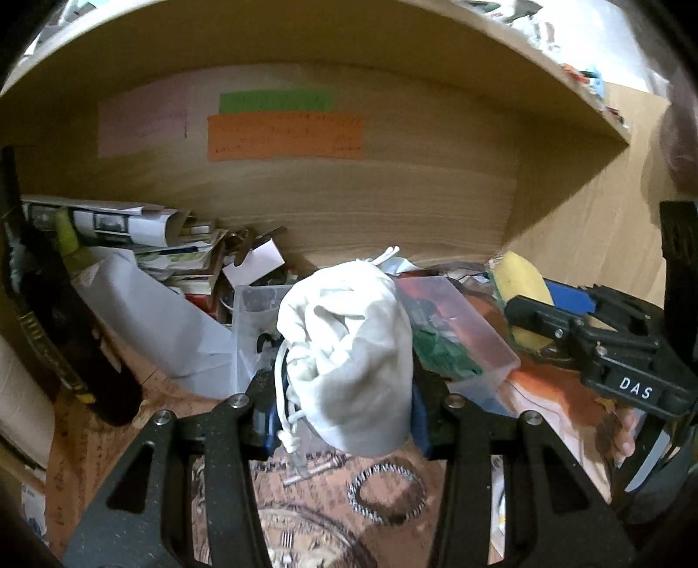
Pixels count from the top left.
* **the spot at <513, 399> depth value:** 0.25 meters.
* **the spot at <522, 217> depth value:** 0.42 meters.
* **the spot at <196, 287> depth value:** 0.26 meters.
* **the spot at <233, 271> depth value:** 0.30 meters.
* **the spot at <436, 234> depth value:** 0.44 meters.
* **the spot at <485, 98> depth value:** 0.30 meters.
